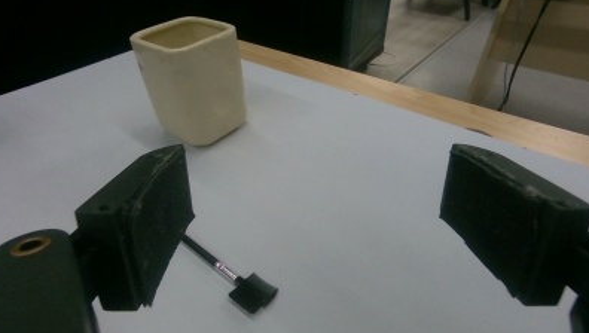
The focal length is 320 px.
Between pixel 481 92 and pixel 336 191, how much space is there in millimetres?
1685

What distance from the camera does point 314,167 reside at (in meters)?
0.321

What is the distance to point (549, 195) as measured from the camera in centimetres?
6.9

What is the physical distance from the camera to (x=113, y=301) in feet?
0.233

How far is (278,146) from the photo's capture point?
348mm

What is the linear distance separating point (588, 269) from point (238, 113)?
1.068ft

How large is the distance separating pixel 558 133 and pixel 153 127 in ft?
1.574

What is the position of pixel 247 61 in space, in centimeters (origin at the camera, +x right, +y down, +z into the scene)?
(-7.5, -16.9, 52.3)

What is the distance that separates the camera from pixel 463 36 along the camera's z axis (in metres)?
2.599

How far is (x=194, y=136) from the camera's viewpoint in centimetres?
33.3

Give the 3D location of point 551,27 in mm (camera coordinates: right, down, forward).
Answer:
(952, -516, 1199)

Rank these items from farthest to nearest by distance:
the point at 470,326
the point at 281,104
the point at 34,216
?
the point at 281,104
the point at 34,216
the point at 470,326

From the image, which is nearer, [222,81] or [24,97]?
[222,81]

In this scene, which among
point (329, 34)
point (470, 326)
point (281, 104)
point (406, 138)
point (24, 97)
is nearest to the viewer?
point (470, 326)

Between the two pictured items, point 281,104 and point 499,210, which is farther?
point 281,104

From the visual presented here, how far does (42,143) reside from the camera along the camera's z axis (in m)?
0.363

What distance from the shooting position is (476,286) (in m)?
0.220

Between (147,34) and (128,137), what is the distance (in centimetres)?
11.8

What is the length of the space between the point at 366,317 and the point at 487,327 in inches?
2.91

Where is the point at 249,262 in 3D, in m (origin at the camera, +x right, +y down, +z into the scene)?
(-0.034, 0.071, 0.240)

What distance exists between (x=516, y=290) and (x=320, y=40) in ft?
5.346

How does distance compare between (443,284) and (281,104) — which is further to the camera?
(281,104)

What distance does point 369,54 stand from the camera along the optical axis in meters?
2.044
